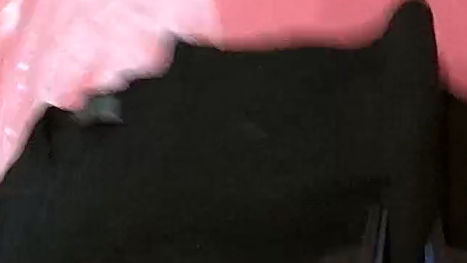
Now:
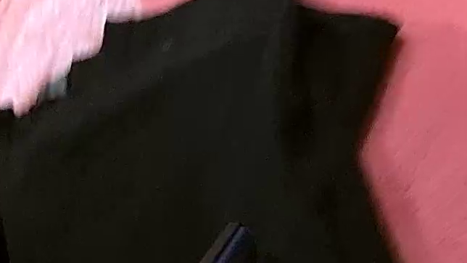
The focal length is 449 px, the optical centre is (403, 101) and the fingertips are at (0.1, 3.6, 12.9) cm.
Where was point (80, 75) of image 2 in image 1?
[140, 101]
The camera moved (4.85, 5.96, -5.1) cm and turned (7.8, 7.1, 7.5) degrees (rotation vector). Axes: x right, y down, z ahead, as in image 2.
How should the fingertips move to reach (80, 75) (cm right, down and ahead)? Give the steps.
Match in image 1: (140, 101)
Lens distortion: too large to triangulate
Estimated depth: about 22.9 cm
Right of the camera: about -20.4 cm
Down from the camera: about -1.6 cm
From the fingertips = (right, down, depth) - fingertips = (-20.4, -1.6, 22.9) - (0.1, 3.6, 12.9) = (-20.5, -5.2, 10.0) cm
Between the fingers? no
